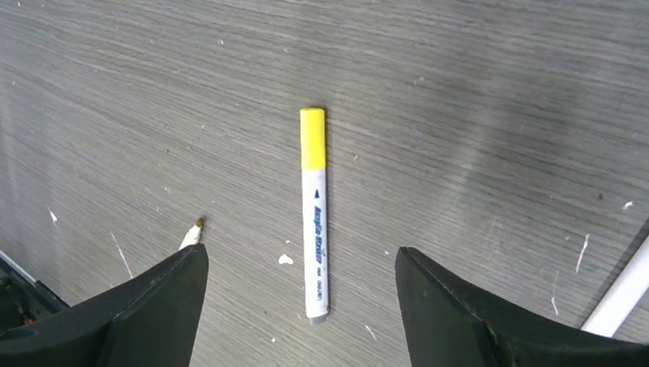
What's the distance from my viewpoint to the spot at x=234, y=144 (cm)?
Approx. 25.7 centimeters
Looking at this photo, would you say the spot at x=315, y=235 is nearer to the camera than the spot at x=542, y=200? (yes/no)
No
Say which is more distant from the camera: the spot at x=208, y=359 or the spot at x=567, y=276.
The spot at x=208, y=359
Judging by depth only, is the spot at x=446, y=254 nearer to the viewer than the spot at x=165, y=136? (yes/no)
Yes
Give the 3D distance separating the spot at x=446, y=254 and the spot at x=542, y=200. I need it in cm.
Approx. 4.9 centimeters
